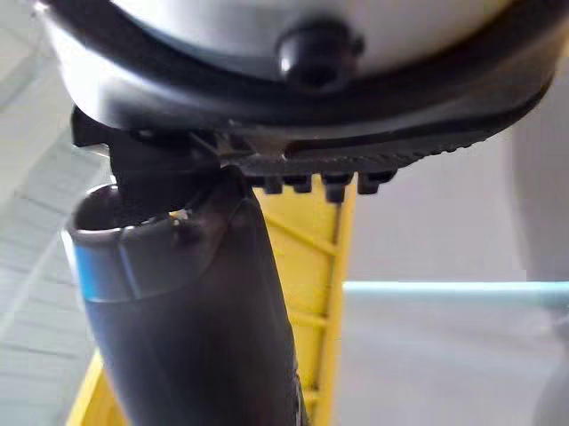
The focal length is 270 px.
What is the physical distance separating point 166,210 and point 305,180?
0.056m

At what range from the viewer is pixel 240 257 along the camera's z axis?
69 mm

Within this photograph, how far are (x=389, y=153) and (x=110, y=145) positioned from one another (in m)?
0.073

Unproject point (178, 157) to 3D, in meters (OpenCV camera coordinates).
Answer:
(-0.029, -0.015, 0.069)

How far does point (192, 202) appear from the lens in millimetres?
68

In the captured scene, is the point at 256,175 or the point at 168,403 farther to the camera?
the point at 256,175

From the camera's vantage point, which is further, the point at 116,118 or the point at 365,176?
the point at 365,176

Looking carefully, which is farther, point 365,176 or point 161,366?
point 365,176

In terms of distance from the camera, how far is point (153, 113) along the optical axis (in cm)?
5.9

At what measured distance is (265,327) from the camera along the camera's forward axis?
0.077m

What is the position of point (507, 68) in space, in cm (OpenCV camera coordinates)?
(4.6, -3.1, 5.6)

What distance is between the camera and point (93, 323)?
0.220 ft

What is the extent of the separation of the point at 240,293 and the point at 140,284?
0.024m

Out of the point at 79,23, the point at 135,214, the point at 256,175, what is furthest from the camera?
the point at 256,175

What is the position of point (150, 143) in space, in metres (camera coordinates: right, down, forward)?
(-0.036, -0.019, 0.069)

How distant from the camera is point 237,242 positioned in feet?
0.225

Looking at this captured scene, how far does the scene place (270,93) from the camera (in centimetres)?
5.8

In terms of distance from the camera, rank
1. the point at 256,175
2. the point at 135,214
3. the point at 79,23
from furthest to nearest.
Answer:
the point at 256,175, the point at 135,214, the point at 79,23

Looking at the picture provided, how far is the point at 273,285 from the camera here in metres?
0.080

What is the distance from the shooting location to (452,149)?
7.7cm

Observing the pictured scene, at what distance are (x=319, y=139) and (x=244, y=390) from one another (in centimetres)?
6.9

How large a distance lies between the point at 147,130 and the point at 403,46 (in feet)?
0.197

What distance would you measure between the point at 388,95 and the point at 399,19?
0.58 inches
